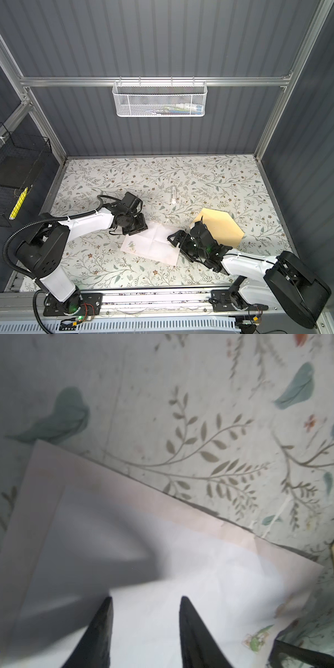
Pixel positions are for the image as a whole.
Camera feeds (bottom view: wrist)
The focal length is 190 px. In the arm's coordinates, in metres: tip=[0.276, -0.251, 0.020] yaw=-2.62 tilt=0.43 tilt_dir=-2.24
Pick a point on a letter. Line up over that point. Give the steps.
Letter: pixel (211, 570)
Going straight down, the gripper lands at: (135, 591)
Gap right in the image ≈ 0.054 m
Gap up in the image ≈ -0.003 m
Image right, in the arm's axes = (cos(yaw), sin(yaw)) = (cos(-2.62), sin(-2.62)) = (-0.867, -0.498)
Image up, in the arm's axes = (-sin(yaw), cos(yaw)) = (0.498, -0.867)
Move = gap right · image right + gap up · image up = 0.054 · (-0.867, -0.498) + (-0.003) · (0.498, -0.867) = (-0.048, -0.024) m
Target = tip + move = (0.276, -0.251) + (-0.048, -0.024) = (0.228, -0.275) m
Length of the move = √((-0.048)² + (-0.024)²) = 0.054 m
Already lined up (within 0.02 m)? 0.054 ≥ 0.02, so no
